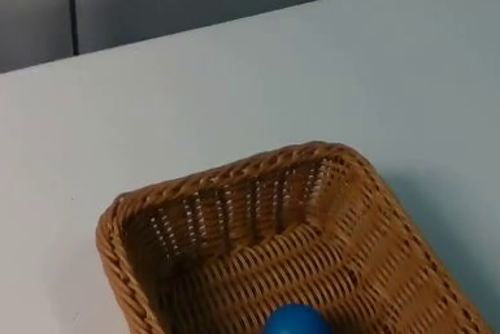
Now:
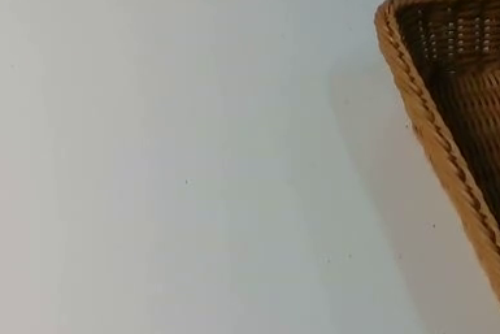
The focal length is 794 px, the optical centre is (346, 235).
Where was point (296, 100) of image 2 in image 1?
[14, 323]
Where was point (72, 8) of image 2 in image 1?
out of view
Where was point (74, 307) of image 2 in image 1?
out of view
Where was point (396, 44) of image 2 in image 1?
[127, 277]
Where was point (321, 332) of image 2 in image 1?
out of view
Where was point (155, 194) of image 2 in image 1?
out of view
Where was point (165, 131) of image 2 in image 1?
out of view
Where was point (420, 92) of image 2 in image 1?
out of view
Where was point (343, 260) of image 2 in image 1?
out of view
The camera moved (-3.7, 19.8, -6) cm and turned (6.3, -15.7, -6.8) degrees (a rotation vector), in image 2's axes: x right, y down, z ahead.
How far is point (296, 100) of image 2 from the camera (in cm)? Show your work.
Match in image 1: (14, 323)
Lens distortion: small
With the camera's turn undone = (14, 323) rotated by (-6.3, 15.7, 6.8) degrees = (233, 378)
Shift in y = 378 - 100 = 278 px
Pixels from centre = 378 - 235 = 143 px
Depth = (focal length * move down - pixels from centre * move ahead) / shift = (794 * 19.8 - 143 * (-6)) / 278 = (15721.2 - (-858)) / 278 = 16579.2 / 278 = 59.6 cm
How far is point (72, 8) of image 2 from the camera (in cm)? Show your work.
Match in image 1: out of view, so can't triangulate
Depth by eye ≈ 65.6 cm
